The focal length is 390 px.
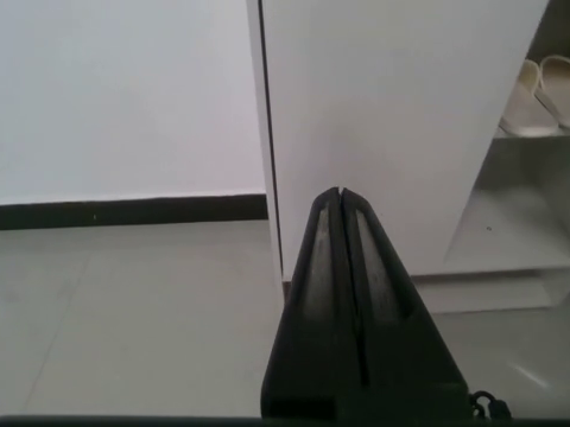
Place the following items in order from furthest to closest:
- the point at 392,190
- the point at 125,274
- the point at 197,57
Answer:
the point at 125,274 → the point at 197,57 → the point at 392,190

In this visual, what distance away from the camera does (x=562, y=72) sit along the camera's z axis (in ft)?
1.337

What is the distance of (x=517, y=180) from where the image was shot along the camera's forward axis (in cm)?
53.3

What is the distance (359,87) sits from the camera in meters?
0.276

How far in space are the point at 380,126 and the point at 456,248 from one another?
0.808 ft

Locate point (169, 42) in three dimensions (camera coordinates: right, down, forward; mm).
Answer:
(-134, -199, 457)

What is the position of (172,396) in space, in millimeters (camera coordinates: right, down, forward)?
(-138, 226, 479)

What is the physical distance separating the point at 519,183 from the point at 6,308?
2.476ft

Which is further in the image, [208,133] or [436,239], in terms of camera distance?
[208,133]

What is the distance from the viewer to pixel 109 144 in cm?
54.8

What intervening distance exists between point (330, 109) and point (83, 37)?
1.101 feet

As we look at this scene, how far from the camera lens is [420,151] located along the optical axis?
0.318 meters

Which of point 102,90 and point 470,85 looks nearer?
point 470,85

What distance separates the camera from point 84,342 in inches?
20.87

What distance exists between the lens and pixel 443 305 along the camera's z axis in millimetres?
534

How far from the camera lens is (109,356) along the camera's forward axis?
1.694 feet

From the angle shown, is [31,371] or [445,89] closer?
[445,89]

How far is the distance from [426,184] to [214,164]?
0.329 metres

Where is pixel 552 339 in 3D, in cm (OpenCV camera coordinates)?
(37.4, 17.7, 51.0)

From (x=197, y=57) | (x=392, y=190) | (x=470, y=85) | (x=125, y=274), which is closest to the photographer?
(x=470, y=85)

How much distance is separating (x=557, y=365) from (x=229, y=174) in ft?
1.731

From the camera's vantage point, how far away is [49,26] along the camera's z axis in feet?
1.464

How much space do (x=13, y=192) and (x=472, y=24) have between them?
647 mm
